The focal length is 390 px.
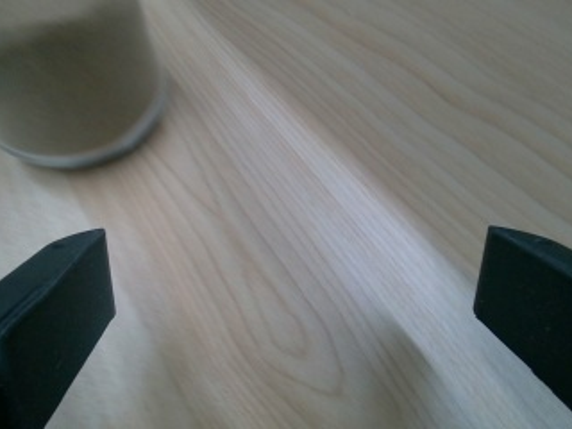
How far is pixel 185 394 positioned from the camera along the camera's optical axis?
0.064 m

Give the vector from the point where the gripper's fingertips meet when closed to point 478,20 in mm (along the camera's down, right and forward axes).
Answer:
(-67, 58, 9)

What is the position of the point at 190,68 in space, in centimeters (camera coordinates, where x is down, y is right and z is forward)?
(-3.9, -2.6, 10.2)

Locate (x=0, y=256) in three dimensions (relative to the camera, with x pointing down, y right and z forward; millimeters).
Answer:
(8, -57, 73)

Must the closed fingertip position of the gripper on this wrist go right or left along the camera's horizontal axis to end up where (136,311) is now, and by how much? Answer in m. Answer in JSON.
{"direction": "left", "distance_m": 0.028}

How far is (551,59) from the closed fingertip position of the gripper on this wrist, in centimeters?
9.1

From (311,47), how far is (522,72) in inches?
2.29

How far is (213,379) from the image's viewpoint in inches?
2.60

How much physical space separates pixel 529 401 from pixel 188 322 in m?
0.060

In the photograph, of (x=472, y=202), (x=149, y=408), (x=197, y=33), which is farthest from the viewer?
(x=197, y=33)

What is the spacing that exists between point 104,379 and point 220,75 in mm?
76

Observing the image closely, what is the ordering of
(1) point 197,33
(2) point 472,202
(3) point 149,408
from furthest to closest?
1. (1) point 197,33
2. (2) point 472,202
3. (3) point 149,408

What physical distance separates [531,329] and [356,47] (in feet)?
0.288

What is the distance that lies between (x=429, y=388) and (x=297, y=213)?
0.132ft

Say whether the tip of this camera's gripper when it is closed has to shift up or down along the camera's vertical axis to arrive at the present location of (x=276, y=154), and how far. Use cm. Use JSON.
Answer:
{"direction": "up", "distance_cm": 2.2}

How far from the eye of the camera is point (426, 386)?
0.068 meters

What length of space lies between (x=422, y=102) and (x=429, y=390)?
69 millimetres

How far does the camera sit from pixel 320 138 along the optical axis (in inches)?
3.69

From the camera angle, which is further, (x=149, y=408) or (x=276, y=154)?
(x=276, y=154)

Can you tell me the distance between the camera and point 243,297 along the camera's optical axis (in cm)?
7.3

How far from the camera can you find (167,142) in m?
0.090

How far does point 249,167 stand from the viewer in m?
0.088

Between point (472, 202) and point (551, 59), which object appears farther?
point (551, 59)

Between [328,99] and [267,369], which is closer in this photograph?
[267,369]

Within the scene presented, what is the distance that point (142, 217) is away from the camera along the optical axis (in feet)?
0.261

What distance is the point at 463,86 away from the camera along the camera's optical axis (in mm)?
107

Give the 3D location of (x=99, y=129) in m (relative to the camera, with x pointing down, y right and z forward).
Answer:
(-0.018, -0.039, 0.079)
